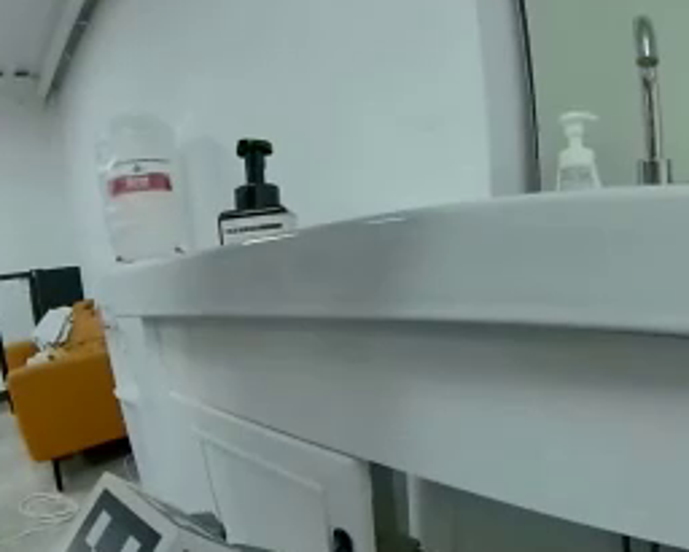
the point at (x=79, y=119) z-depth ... 2705 millimetres
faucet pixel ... (x=647, y=90)
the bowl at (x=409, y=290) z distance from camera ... bowl not found
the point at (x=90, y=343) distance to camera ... 2148 millimetres
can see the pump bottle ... yes
